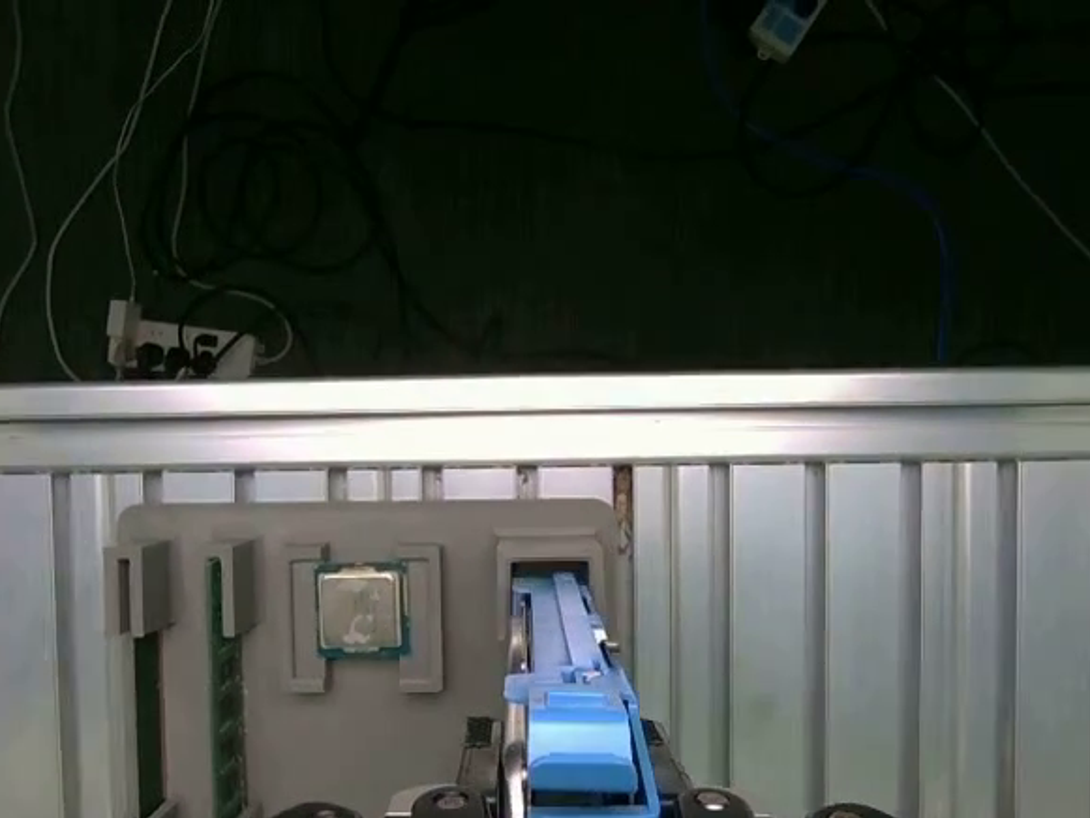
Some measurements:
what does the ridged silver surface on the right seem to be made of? metal, probably aluminium
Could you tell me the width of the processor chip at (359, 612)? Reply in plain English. The processor chip at (359, 612) measures 35 millimetres across.
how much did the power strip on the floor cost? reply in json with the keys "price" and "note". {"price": null, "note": "can't tell the price from a photo"}
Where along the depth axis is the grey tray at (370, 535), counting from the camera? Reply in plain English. The estimated depth of the grey tray at (370, 535) from the camera is 299 millimetres.
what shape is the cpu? it's roughly square.
